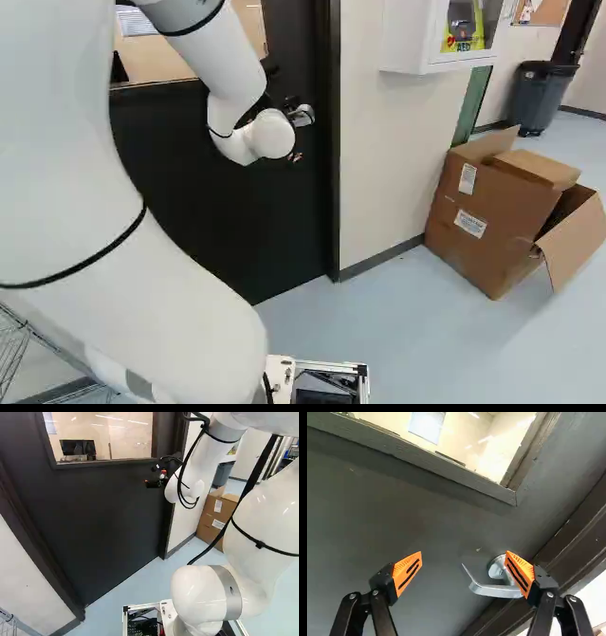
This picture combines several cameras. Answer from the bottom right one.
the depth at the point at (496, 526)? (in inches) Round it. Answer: 9in.
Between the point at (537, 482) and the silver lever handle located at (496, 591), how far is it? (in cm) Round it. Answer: 21cm.
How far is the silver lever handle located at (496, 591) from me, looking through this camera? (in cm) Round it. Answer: 20cm.
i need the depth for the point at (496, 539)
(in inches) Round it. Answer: 9in.
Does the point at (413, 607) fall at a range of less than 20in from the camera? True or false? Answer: True.
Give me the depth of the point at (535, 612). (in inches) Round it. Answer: 3in.
